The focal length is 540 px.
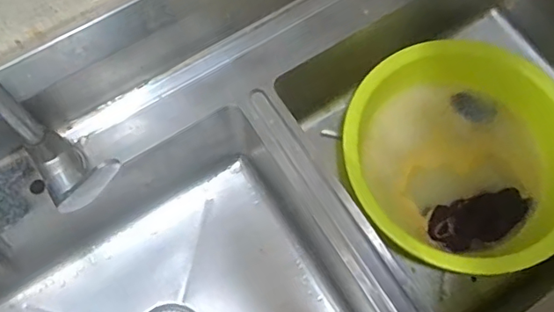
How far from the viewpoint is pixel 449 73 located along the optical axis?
87.3 cm

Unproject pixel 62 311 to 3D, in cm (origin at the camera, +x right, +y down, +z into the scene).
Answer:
(-32.5, 23.6, 81.0)

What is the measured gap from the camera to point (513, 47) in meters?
0.977

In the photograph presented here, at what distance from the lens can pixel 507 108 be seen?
34.23 inches

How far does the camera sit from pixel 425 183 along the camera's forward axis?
0.898 m

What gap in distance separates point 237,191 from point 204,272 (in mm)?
148

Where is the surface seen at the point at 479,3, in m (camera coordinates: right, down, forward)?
(0.372, -0.281, 0.991)

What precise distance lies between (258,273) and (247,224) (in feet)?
0.278

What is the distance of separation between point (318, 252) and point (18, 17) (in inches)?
20.21

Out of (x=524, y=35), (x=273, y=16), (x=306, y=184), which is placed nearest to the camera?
(x=306, y=184)

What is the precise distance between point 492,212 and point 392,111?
234mm

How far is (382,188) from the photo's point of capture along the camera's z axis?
2.915ft

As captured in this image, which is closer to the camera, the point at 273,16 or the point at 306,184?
the point at 306,184

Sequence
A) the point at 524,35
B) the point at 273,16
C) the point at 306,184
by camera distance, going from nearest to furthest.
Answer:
1. the point at 306,184
2. the point at 273,16
3. the point at 524,35

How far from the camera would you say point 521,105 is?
0.857 metres

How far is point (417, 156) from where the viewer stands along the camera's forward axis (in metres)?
0.901

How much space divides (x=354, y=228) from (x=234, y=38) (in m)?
0.333

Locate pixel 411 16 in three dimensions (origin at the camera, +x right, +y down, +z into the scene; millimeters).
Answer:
(269, -280, 1078)

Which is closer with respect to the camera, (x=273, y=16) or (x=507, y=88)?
(x=273, y=16)

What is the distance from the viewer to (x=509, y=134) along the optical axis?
0.876 m

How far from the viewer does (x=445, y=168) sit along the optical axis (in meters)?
0.907

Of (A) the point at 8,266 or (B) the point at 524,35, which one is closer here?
(A) the point at 8,266

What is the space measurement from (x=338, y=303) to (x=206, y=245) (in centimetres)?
23.7
